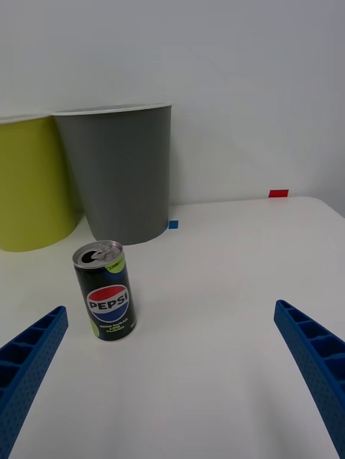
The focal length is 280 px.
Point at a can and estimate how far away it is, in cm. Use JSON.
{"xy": [102, 275], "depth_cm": 27.5}
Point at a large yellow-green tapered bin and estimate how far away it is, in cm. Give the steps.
Pixel: (35, 196)
Edge pixels: (37, 115), (37, 248)
Size in pixels = 248 − 115 = 133 px
Physical size ≈ 23.5 cm
Depth = focal length × physical size / size in pixels = 280 × 23.5 / 133 = 49.5 cm
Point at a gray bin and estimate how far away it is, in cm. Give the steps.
Pixel: (120, 169)
Edge pixels: (75, 176), (169, 173)
Size in pixels = √((169 − 75)² + (176 − 173)²) = 94 px
Physical size ≈ 16.3 cm
Depth = focal length × physical size / size in pixels = 280 × 16.3 / 94 = 48.6 cm
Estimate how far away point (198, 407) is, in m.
0.244
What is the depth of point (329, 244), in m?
0.463
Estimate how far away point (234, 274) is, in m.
0.412
